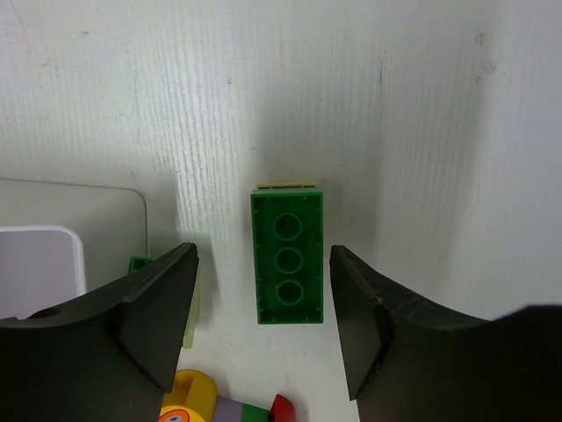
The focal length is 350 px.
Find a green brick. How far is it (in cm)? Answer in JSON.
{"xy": [285, 214], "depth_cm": 15.2}
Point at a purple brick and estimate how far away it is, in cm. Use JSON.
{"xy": [225, 404], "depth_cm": 23.9}
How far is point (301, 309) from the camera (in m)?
0.165
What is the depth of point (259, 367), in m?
0.237
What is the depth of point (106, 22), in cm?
17.9
